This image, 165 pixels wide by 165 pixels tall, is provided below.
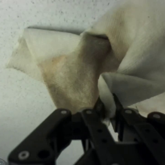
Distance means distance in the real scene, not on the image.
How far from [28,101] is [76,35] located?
0.536ft

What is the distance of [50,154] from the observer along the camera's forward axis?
87 millimetres

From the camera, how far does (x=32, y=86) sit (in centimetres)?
27.1

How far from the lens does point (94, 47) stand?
19.1 cm

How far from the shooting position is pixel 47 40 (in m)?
0.202

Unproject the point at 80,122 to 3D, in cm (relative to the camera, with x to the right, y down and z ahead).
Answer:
(-0.1, 2.8, 11.7)

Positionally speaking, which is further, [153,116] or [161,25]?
[161,25]

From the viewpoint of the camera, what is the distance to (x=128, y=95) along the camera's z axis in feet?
0.576

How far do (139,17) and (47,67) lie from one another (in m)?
0.120

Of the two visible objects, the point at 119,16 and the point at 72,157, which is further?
the point at 119,16

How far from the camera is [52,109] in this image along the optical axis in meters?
0.303

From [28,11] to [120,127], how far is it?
157 mm

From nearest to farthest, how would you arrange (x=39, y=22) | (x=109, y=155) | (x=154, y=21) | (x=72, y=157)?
(x=109, y=155) → (x=72, y=157) → (x=154, y=21) → (x=39, y=22)

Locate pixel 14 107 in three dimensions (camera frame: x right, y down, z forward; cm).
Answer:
(-13.1, 4.9, 31.6)

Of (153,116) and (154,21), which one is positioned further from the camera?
(154,21)

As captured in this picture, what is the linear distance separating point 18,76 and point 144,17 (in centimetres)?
19.4

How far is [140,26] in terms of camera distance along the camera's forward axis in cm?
16.6

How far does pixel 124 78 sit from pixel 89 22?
7.4 centimetres

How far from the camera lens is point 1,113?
337 millimetres

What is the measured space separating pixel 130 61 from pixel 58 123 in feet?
0.325

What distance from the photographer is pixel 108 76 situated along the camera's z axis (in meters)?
0.162

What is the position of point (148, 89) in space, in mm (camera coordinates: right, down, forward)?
(70, 7, 181)

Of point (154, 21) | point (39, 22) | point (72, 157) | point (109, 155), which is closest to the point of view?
point (109, 155)
